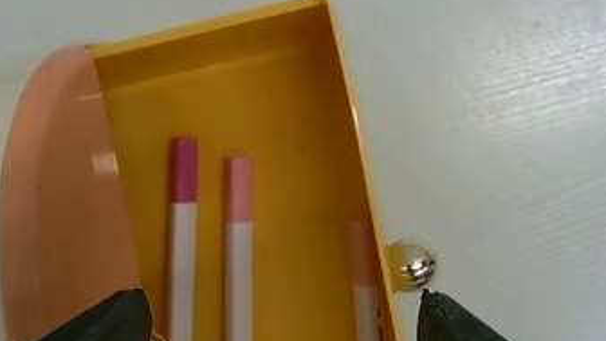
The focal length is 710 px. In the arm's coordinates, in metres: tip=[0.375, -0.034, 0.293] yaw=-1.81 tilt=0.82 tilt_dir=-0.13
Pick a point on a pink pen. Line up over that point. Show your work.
Pink pen: pixel (186, 150)
Spot straight below the gripper: (337, 236)
Error right in the picture ≈ -0.068 m
Error up in the picture ≈ 0.040 m
Picture right, in the arm's axes = (cos(yaw), sin(yaw)) = (cos(-1.81), sin(-1.81)) = (-0.237, -0.972)
Picture up, in the arm's axes = (-sin(yaw), cos(yaw)) = (0.972, -0.237)
Move = error right × picture right + error up × picture up = -0.068 × (-0.237, -0.972) + 0.040 × (0.972, -0.237) = (0.055, 0.057) m
New position = tip + move = (0.375, -0.034) + (0.055, 0.057) = (0.430, 0.023) m
Length of the move = √(0.055² + 0.057²) = 0.079 m
Lined up before the move (within 0.02 m)? 0.079 ≥ 0.02, so no
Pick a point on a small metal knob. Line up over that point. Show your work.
Small metal knob: pixel (412, 258)
Spot straight below the gripper: (337, 236)
Error right in the picture ≈ 0.033 m
Error up in the picture ≈ -0.005 m
Picture right, in the arm's axes = (cos(yaw), sin(yaw)) = (cos(-1.81), sin(-1.81)) = (-0.237, -0.972)
Picture up, in the arm's axes = (-sin(yaw), cos(yaw)) = (0.972, -0.237)
Move = error right × picture right + error up × picture up = 0.033 × (-0.237, -0.972) + (-0.005) × (0.972, -0.237) = (-0.013, -0.031) m
New position = tip + move = (0.375, -0.034) + (-0.013, -0.031) = (0.362, -0.065) m
Length of the move = √((-0.013)² + (-0.031)²) = 0.034 m
Lined up before the move (within 0.02 m)? 0.034 ≥ 0.02, so no
